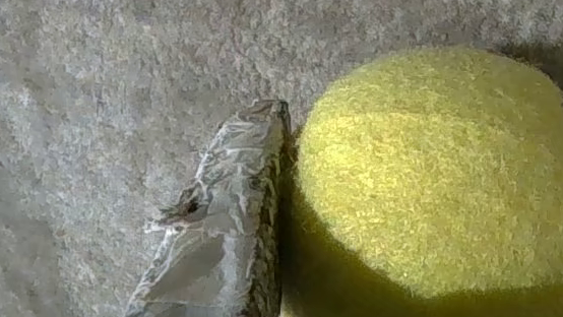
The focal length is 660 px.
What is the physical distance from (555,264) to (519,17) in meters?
0.055

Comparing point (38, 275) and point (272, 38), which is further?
point (38, 275)

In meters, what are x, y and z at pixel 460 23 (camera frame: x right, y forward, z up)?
(0.038, 0.133, 0.028)

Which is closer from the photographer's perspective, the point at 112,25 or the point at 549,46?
the point at 549,46

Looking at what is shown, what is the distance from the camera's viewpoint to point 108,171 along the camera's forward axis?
223 millimetres

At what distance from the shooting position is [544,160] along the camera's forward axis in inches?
3.79

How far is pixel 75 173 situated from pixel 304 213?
14.6 centimetres

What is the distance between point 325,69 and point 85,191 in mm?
112

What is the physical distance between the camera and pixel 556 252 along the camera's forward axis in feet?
0.307

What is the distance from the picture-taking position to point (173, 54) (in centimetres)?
18.7

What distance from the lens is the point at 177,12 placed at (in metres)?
0.181

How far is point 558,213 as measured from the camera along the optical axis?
0.310 ft

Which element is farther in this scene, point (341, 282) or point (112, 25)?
point (112, 25)

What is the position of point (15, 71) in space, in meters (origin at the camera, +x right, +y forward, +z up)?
(-0.086, 0.234, 0.029)

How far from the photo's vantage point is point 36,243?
26.4 cm

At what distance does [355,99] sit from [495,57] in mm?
27

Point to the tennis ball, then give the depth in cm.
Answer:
(449, 232), 9.5 cm

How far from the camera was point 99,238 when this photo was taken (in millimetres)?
239
